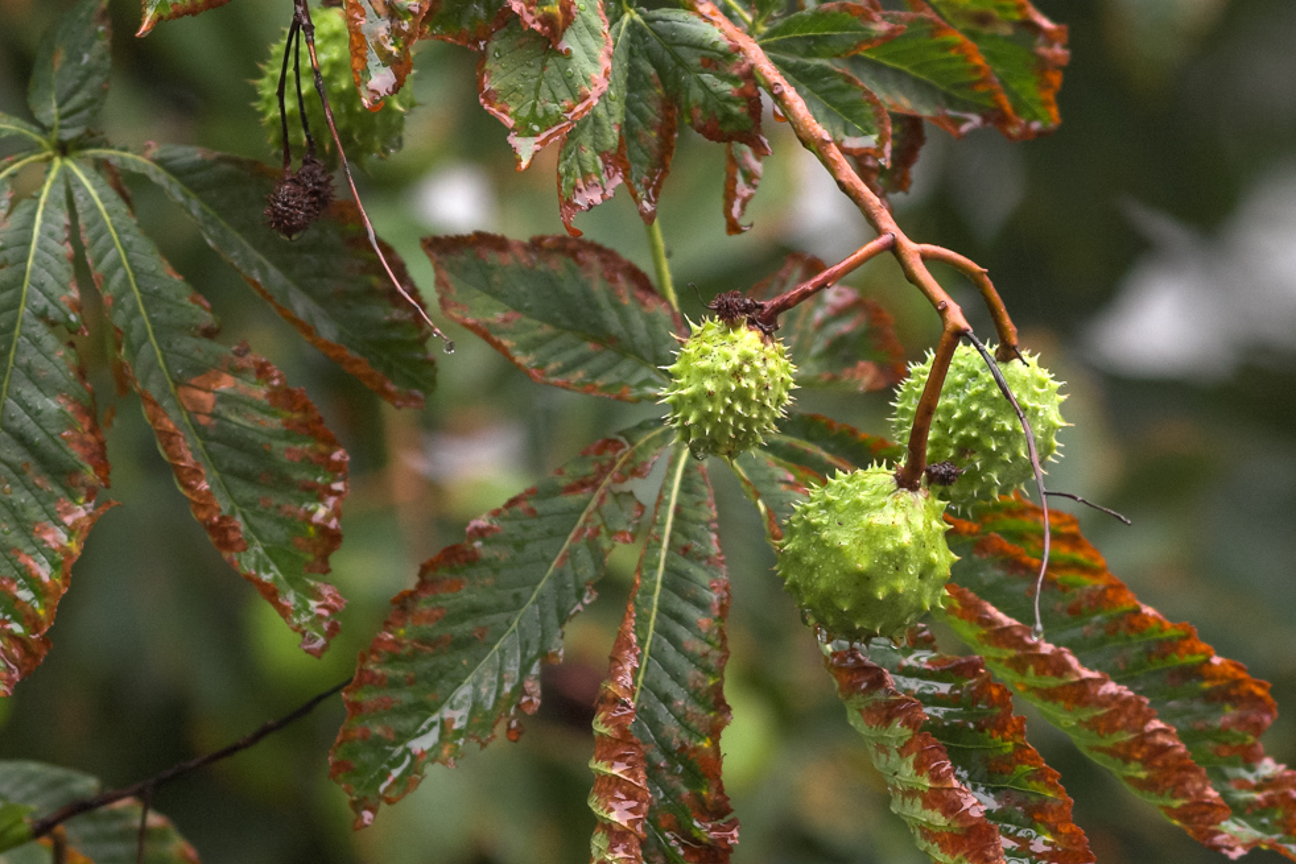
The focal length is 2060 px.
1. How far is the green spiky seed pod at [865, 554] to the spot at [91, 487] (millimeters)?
approx. 223mm
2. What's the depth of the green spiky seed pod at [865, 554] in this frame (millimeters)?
approx. 559mm
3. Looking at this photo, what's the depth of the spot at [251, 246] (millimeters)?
approx. 628mm
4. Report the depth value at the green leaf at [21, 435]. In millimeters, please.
approx. 592mm
